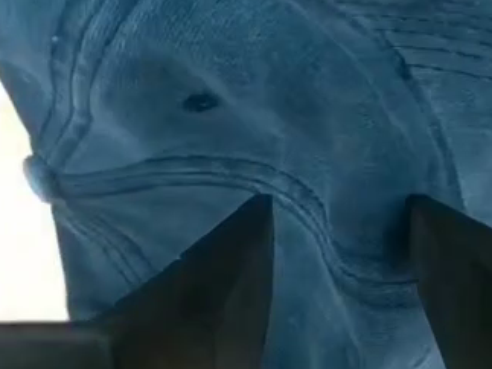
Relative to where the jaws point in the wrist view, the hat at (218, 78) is 2.6cm up.
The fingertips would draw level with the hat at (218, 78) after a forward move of 1.4cm.
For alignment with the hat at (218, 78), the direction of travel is left.
